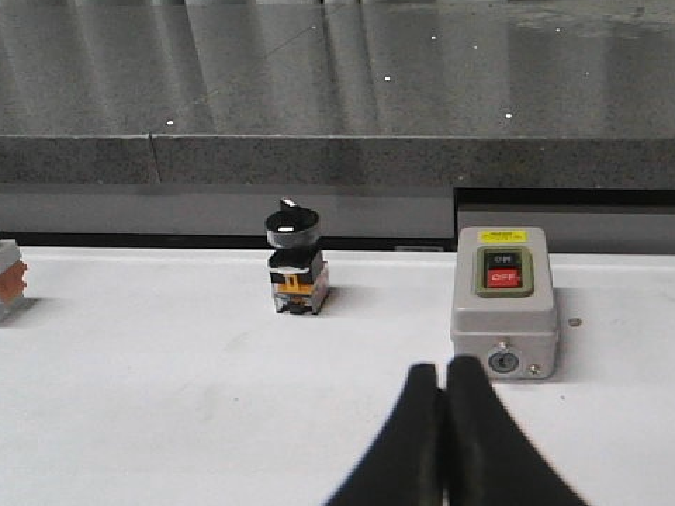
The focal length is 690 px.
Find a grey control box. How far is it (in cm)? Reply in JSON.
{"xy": [504, 325], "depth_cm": 37.7}
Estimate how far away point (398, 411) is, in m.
0.09
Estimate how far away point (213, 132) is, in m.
0.51
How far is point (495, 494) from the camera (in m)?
0.07
